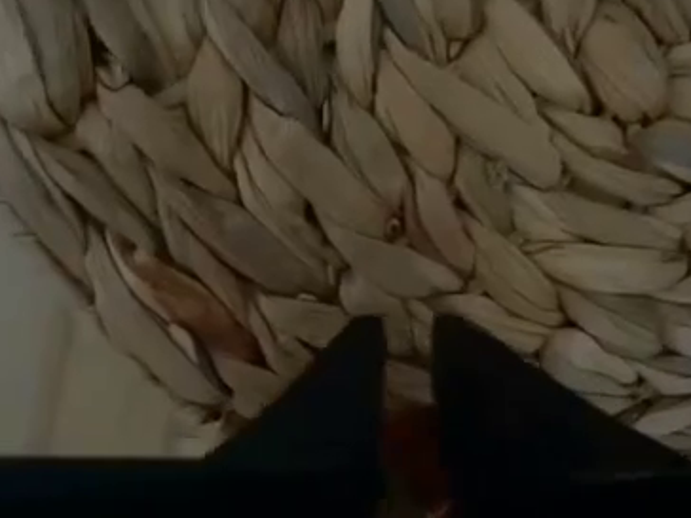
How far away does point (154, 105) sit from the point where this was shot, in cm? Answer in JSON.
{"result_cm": 12}
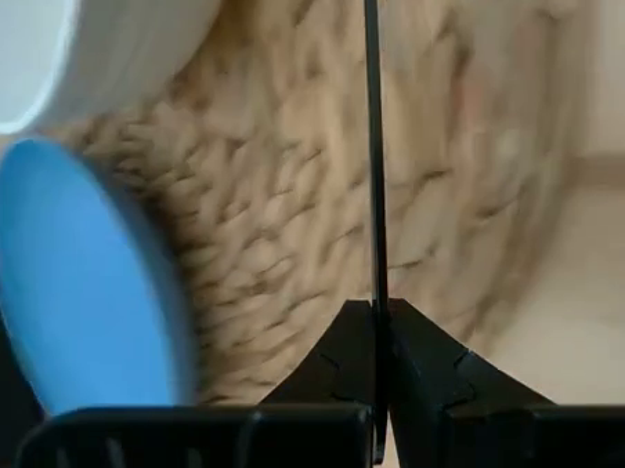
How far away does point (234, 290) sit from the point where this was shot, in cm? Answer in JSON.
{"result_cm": 21}
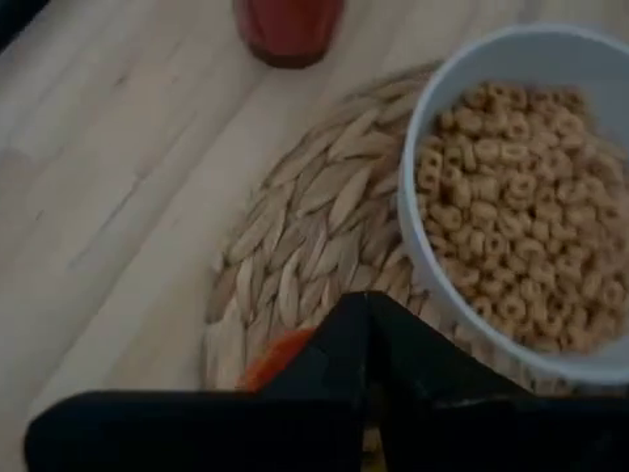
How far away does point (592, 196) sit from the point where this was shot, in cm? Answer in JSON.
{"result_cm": 17}
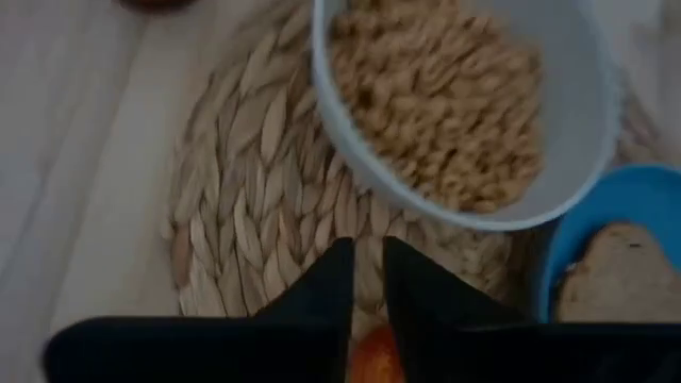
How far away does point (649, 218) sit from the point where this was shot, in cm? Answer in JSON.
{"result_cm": 24}
